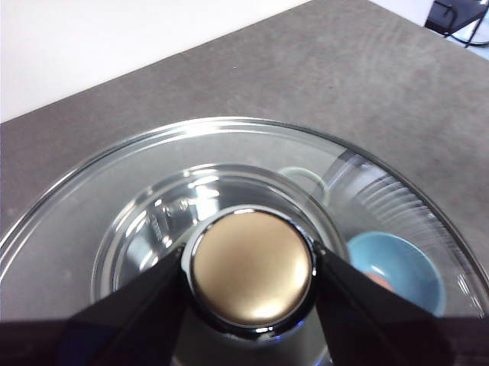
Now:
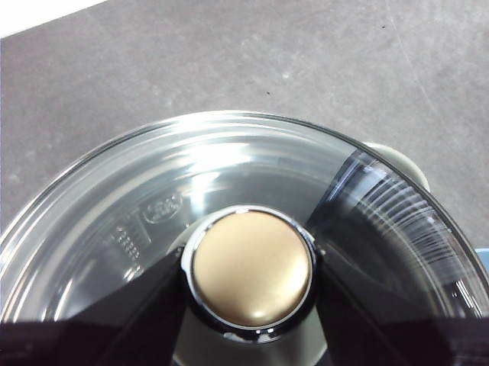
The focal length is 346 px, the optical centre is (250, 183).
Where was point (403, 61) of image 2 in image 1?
[343, 112]
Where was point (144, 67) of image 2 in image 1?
[159, 120]
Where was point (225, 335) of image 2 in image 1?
moved
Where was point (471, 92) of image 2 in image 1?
[390, 133]
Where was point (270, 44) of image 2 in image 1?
[248, 102]
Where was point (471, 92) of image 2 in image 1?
[391, 133]
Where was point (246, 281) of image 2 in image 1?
moved
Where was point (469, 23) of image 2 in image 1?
[394, 82]
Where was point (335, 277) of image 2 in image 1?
on the gripper
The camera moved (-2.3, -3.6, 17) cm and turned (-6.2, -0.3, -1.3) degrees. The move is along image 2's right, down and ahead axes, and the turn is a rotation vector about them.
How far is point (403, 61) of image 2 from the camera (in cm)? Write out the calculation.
Match in image 1: (343, 112)
Lens distortion: small
With the camera's turn undone = (343, 112) rotated by (6.2, 0.3, 1.3) degrees = (350, 74)
Disparity in x = 350 − 403 = -53 px
Pixels from centre = 350 − 250 = 100 px
Depth = (focal length × move right − pixels from centre × move ahead) / disparity = (346 × (-2.3) − 100 × 17) / (-53) = (-795.8 − 1700) / (-53) = -2495.8 / (-53) = 47.1 cm
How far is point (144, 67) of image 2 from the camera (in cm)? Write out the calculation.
Match in image 1: (159, 120)
Lens distortion: small
With the camera's turn undone = (159, 120) rotated by (6.2, 0.3, 1.3) degrees = (160, 78)
Disparity in x = 160 − 144 = 16 px
Pixels from centre = 160 − 250 = -90 px
Depth = (focal length × move right − pixels from centre × move ahead) / disparity = (346 × (-2.3) − (-90) × 17) / 16 = (-795.8 − (-1530)) / 16 = 734.2 / 16 = 45.9 cm
